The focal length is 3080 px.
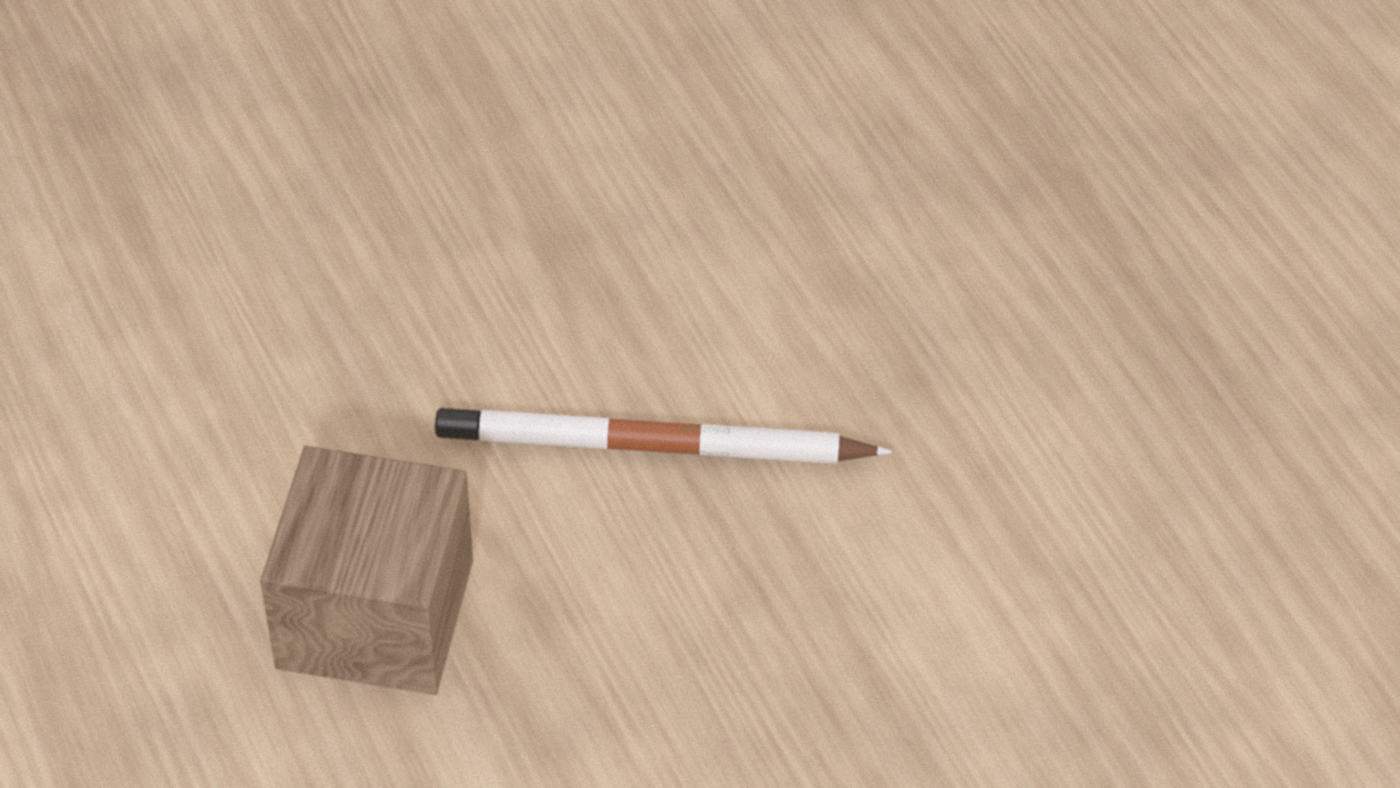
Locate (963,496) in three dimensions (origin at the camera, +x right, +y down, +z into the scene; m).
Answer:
(0.083, 0.032, 0.969)

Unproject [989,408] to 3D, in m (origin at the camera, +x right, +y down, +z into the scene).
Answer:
(0.093, 0.005, 0.990)

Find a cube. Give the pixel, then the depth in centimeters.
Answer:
[368,569], 88.8 centimeters

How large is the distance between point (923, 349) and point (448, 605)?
18.9 cm

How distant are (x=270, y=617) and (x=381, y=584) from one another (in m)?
0.04

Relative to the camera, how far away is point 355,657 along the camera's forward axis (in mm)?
910

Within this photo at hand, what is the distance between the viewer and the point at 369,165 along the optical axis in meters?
1.05

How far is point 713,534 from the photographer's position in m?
0.96

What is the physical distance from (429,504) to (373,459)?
0.02 m

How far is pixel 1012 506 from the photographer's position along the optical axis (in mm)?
967

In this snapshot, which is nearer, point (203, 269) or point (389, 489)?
point (389, 489)

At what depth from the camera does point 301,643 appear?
0.91 metres

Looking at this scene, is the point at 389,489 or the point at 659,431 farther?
the point at 659,431

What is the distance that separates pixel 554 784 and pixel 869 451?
0.15 meters

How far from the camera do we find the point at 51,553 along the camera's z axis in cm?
95.0

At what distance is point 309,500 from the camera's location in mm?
903

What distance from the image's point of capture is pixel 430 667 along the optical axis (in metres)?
0.91
